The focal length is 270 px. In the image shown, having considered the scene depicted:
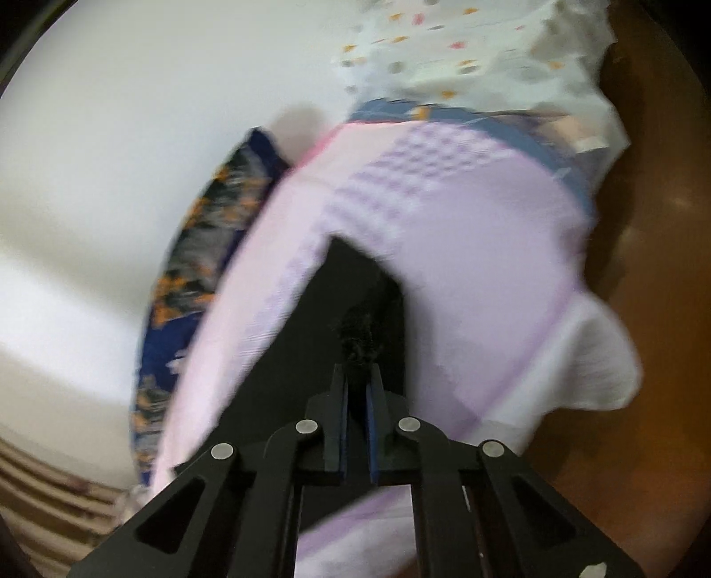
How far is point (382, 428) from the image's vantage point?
79 millimetres

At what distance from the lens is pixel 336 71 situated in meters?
0.509

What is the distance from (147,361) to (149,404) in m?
0.130

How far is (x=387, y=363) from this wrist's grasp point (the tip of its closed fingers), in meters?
0.027

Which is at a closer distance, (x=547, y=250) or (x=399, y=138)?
(x=547, y=250)

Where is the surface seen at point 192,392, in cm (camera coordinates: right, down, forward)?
(-32.9, 18.6, 46.8)

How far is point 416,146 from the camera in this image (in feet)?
0.876

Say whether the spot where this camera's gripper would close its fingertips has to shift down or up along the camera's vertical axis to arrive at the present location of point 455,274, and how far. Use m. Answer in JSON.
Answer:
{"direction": "up", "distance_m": 0.053}

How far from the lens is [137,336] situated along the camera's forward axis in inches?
23.09

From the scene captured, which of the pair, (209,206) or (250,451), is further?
(209,206)

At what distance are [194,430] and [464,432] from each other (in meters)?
0.480

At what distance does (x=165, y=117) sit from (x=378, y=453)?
0.697m

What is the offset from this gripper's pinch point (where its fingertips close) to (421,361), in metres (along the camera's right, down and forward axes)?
(0.038, -0.002, 0.022)

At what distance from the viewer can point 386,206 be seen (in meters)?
0.228

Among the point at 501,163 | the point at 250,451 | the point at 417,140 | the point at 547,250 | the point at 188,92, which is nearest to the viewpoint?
the point at 250,451

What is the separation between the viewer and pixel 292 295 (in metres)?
0.287

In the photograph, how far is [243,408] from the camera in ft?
0.884

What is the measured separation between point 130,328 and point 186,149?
491 millimetres

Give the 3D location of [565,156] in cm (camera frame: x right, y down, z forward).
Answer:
(21.6, -14.8, 18.7)

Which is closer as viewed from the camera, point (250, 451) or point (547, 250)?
point (250, 451)

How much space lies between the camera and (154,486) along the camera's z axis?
58.9cm

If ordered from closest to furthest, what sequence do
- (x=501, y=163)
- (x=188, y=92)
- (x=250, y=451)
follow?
1. (x=250, y=451)
2. (x=501, y=163)
3. (x=188, y=92)

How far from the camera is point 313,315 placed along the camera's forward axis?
0.786 ft

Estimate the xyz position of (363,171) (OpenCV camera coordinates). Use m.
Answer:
(0.011, -0.148, 0.289)

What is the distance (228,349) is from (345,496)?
307mm

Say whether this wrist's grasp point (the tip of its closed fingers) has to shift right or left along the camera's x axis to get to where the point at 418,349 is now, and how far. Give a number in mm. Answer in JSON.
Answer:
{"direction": "right", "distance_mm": 37}

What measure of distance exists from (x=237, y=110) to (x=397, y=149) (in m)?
0.449
